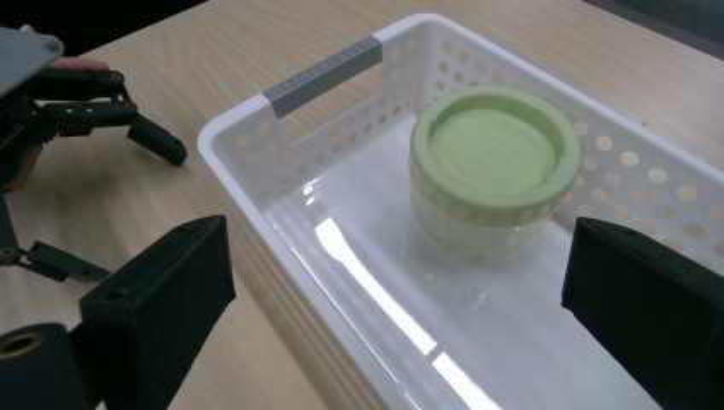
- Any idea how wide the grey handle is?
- roughly 15mm
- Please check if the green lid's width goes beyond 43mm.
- yes
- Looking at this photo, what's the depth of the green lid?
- roughly 189mm
